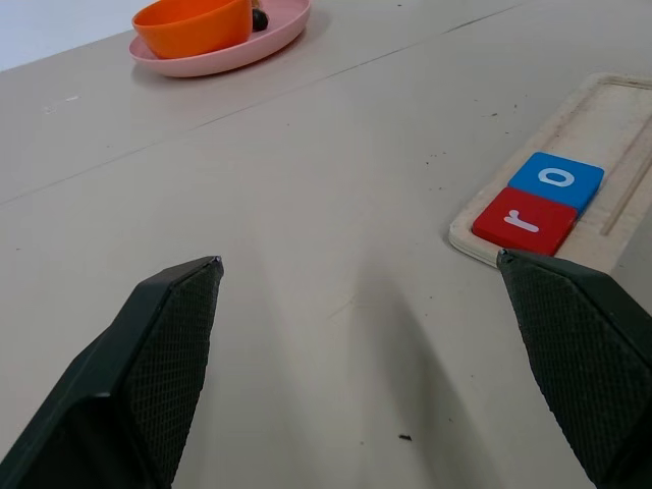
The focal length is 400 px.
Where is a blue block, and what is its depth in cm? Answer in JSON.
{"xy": [568, 182], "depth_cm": 17.5}
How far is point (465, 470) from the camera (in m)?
0.11
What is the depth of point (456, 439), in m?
0.12
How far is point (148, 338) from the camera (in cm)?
6.3
